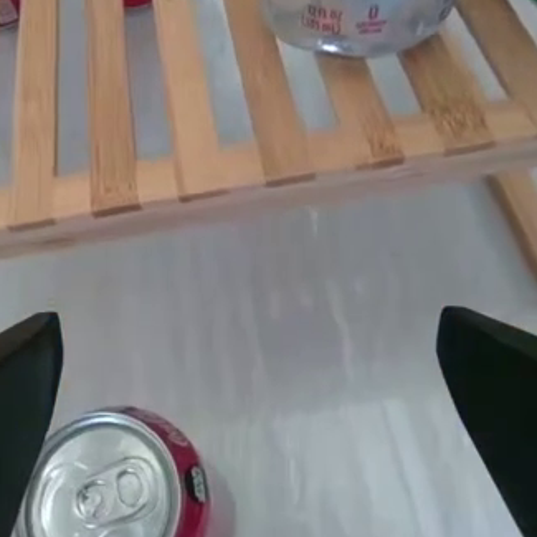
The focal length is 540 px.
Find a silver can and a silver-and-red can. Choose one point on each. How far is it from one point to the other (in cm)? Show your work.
Silver can: pixel (356, 5), depth ≈ 15.6 cm
Silver-and-red can: pixel (116, 491), depth ≈ 16.6 cm
Difference in the image plane ≈ 16.3 cm
Depth difference = 16.6 - 15.6 = 1.0 cm
Total distance = √(difference in the image plane² + depth difference²) = √(16.3² + 1.0²) = 16.3 cm
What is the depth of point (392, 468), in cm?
26.7
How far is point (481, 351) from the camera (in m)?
0.094
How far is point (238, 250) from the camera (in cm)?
34.4
